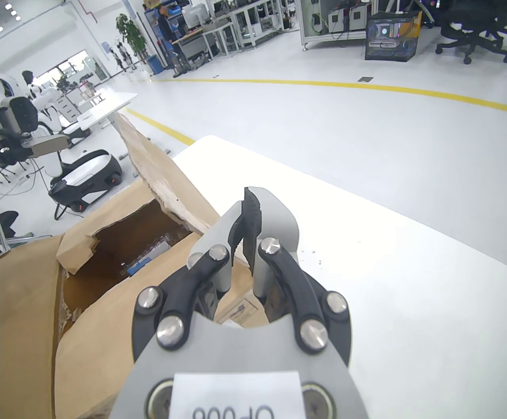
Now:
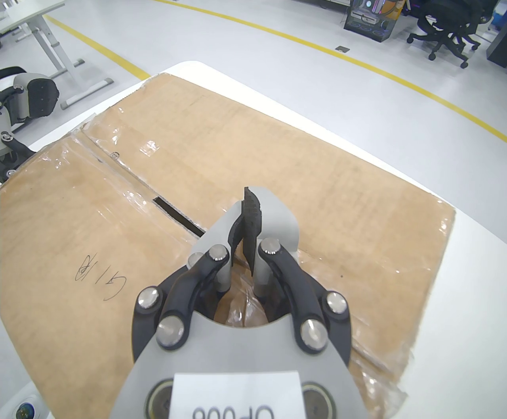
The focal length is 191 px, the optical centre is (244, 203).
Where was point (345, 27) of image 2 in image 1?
[366, 58]
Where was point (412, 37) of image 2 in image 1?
[440, 48]
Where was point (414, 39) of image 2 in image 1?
[443, 49]
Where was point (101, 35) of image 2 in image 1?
[163, 115]
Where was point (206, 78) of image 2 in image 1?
[216, 147]
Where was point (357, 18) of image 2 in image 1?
[376, 46]
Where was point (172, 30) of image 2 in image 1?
[214, 102]
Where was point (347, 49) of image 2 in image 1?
[371, 77]
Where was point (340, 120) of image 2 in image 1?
[370, 148]
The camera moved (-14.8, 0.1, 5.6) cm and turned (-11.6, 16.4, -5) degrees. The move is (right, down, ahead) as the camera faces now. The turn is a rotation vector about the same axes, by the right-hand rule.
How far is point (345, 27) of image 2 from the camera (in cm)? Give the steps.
Match in image 1: (366, 58)
Lens distortion: too large to triangulate
Depth ≈ 192.3 cm
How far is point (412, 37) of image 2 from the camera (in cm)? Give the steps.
Match in image 1: (440, 48)
Lens distortion: too large to triangulate
Depth ≈ 174.3 cm
